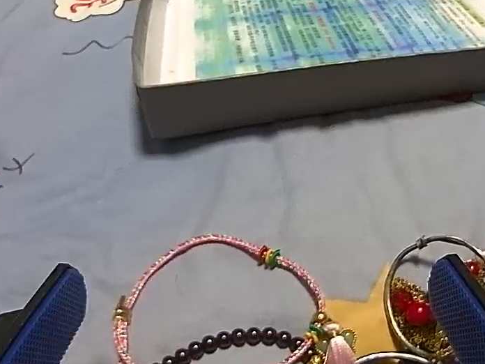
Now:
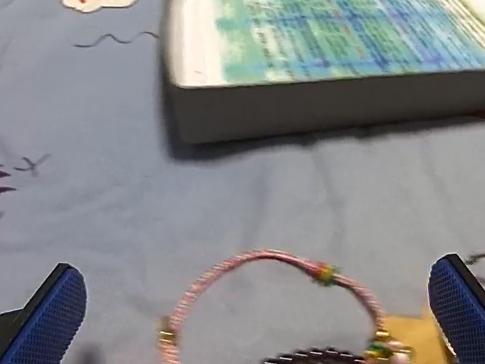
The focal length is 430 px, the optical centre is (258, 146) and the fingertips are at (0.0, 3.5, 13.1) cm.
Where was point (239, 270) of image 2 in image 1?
[188, 253]
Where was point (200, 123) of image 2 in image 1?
[167, 119]
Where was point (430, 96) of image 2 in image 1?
[398, 81]
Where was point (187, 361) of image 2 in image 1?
[137, 337]
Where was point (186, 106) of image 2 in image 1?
[152, 103]
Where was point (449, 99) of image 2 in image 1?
[418, 83]
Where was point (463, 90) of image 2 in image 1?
[432, 73]
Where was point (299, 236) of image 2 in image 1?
[253, 222]
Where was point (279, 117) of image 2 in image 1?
[244, 109]
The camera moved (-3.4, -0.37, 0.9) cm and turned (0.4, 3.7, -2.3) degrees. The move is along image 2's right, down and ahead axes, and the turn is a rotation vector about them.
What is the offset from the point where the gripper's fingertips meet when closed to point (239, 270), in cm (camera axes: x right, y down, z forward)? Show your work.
Same point in image 1: (188, 253)
Lens distortion: small
Without the rotation = (188, 253) rotated by (-0.4, -3.7, 2.3) degrees = (155, 254)
Disparity in x = 155 - 239 = -84 px
Pixels from centre = 155 - 258 = -103 px
Depth = (focal length * move right - pixels from centre * move ahead) / disparity = (430 * (-3.4) - (-103) * 0.9) / (-84) = (-1462 - (-92.7)) / (-84) = -1369.3 / (-84) = 16.3 cm
Right of the camera = (x - centre x) * depth / focal length = (239 - 258) * 16.3 / 430 = -0.7 cm
Down from the camera = (y - centre y) * depth / focal length = (270 - 146) * 16.3 / 430 = 4.7 cm
From the fingertips = (right, down, depth) - fingertips = (-0.7, 4.7, 16.3) - (0.0, 3.5, 13.1) = (-0.7, 1.2, 3.2) cm
Between the fingers? no
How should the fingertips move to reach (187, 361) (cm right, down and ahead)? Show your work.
Same point in image 1: (137, 337)
Lens distortion: too large to triangulate
Estimated depth ~ 13.8 cm
Right of the camera ~ -2.5 cm
Down from the camera ~ 7.7 cm
From the fingertips = (right, down, depth) - fingertips = (-2.5, 7.7, 13.8) - (0.0, 3.5, 13.1) = (-2.5, 4.2, 0.7) cm
Between the fingers? no
